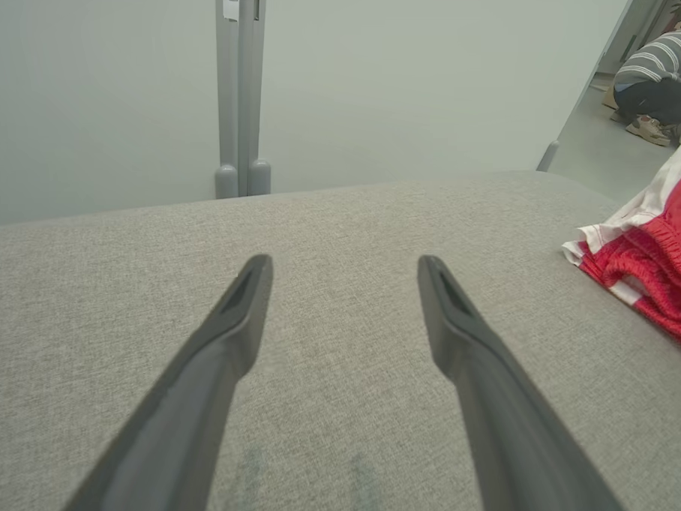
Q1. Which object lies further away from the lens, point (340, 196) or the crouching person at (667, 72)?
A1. crouching person at (667, 72)

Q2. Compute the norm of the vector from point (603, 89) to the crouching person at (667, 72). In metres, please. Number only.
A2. 1.275

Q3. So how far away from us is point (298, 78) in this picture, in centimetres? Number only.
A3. 58.1

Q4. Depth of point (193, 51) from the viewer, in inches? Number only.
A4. 18.8

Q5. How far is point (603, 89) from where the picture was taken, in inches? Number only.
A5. 124.0

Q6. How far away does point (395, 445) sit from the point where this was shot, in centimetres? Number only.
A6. 16.5

